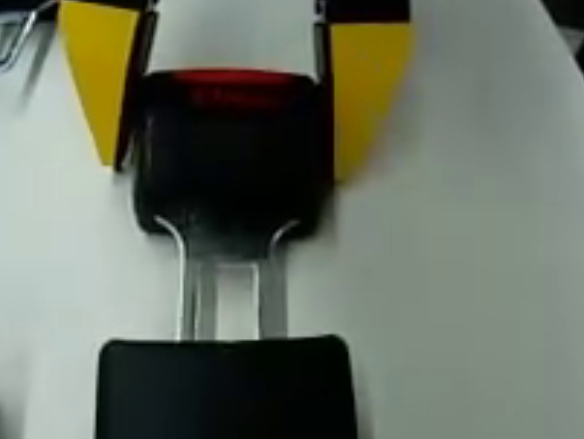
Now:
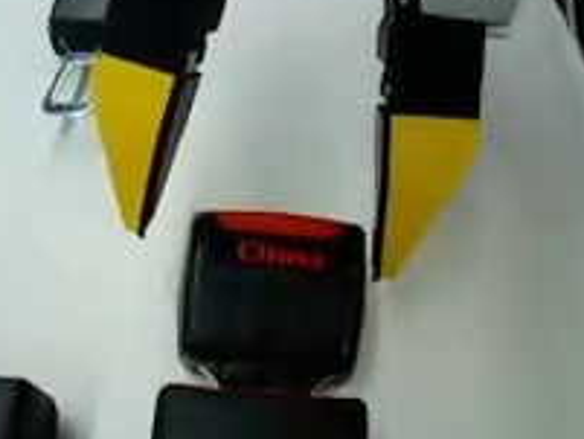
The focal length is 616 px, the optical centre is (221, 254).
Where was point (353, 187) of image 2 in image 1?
hidden
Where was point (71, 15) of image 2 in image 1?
out of view
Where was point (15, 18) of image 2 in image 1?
out of view
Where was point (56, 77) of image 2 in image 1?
out of view
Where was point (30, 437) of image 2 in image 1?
out of view
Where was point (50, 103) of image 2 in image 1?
out of view
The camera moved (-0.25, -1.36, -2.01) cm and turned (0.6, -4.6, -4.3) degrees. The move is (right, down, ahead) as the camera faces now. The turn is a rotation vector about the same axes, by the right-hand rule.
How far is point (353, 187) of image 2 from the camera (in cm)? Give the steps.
Same point in image 1: hidden, so can't triangulate
Depth by eye ≈ 20.2 cm
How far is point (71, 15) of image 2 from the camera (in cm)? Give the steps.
Same point in image 1: out of view, so can't triangulate
Depth by eye ≈ 22.7 cm
